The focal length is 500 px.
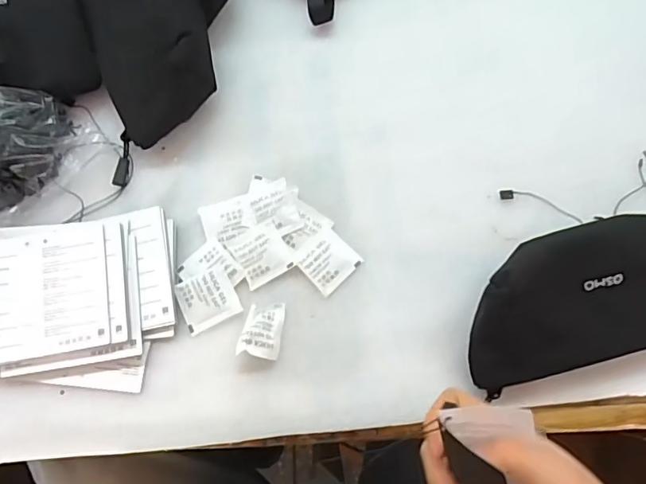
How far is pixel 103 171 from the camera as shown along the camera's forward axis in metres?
0.404

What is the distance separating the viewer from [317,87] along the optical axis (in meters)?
0.435

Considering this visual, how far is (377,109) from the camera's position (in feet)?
1.420

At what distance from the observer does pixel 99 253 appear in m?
0.374

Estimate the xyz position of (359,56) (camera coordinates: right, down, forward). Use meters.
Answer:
(0.033, -0.166, 0.447)

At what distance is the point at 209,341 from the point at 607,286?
0.285 m

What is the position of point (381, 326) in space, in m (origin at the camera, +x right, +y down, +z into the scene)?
(0.043, 0.062, 0.368)

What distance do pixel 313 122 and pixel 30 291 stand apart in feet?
0.837

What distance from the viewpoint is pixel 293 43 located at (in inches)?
17.37

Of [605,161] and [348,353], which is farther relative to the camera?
[605,161]

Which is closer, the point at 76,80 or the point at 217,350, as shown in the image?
the point at 217,350

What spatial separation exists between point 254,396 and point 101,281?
141 millimetres

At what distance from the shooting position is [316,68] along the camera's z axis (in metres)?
0.439

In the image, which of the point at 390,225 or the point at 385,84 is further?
the point at 385,84

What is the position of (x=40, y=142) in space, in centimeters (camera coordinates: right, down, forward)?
(-22.2, -7.8, 39.4)

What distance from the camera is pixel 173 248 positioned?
1.273ft

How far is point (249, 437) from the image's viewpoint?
353 millimetres

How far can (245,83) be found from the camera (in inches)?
16.83

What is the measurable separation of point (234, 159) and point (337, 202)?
0.093m

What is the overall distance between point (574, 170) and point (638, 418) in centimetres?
19.3

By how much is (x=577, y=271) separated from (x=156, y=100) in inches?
13.09
